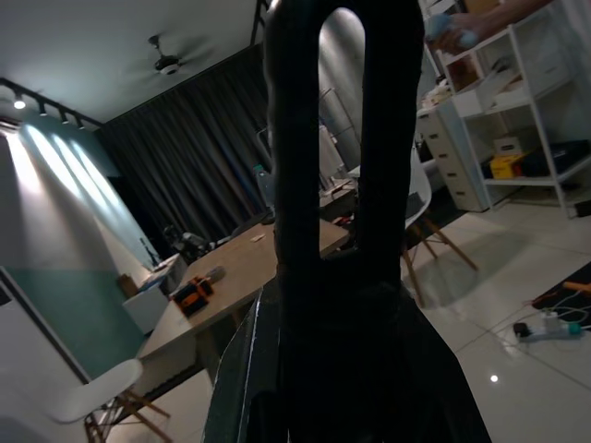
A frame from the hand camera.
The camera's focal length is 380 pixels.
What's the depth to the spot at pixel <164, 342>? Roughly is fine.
102 centimeters

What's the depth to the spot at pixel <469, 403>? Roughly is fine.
7 centimeters

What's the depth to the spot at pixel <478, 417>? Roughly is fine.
7 centimeters

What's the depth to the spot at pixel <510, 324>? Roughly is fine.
138 centimeters

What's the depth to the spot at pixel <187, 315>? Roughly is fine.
112 centimeters

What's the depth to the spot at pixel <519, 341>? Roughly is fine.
129 centimeters

